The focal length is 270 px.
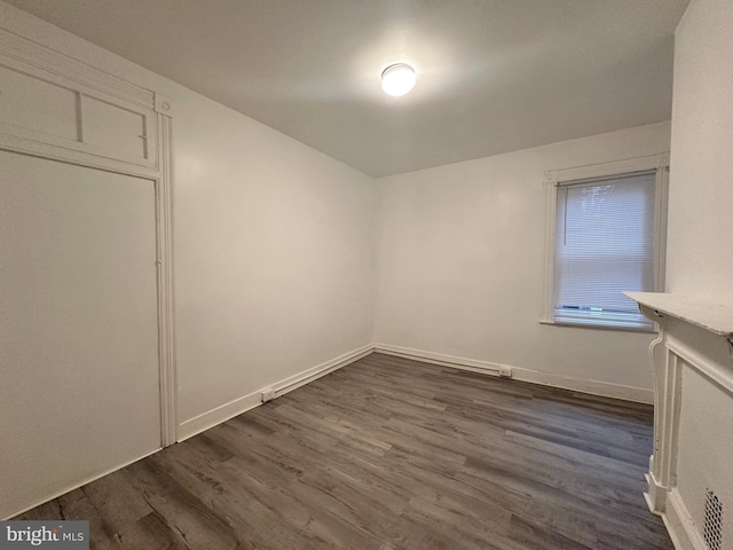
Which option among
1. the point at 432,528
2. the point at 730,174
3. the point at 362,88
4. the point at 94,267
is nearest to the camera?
the point at 730,174

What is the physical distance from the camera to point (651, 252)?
8.39 feet

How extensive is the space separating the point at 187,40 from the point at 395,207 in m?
2.87

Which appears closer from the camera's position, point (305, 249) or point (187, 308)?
point (187, 308)

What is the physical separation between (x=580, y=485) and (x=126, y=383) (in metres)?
2.88

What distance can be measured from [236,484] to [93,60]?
2.66m

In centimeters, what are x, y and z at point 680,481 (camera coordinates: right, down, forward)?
(149, 98, 128)

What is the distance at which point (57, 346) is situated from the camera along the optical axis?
4.96 feet

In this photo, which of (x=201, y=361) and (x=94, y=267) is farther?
(x=201, y=361)

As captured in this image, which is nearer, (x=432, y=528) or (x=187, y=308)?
(x=432, y=528)

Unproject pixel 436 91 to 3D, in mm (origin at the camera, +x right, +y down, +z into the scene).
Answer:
(535, -1396, 2049)

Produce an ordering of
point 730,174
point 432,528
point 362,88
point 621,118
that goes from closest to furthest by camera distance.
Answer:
point 730,174 → point 432,528 → point 362,88 → point 621,118

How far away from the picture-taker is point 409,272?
3.92 meters

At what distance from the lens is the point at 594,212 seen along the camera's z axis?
9.23 feet

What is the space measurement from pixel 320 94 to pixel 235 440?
2720 mm

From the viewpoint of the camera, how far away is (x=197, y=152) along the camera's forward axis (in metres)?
2.10

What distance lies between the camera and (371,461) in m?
1.80

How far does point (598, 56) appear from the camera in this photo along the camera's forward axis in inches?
66.4

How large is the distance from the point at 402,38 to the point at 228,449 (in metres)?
2.89

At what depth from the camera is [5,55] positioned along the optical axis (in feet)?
4.39

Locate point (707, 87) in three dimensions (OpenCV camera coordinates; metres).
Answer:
(1.50, -0.83, 1.19)

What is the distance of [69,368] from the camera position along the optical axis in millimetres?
1550

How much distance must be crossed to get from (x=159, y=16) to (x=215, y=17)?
293 millimetres
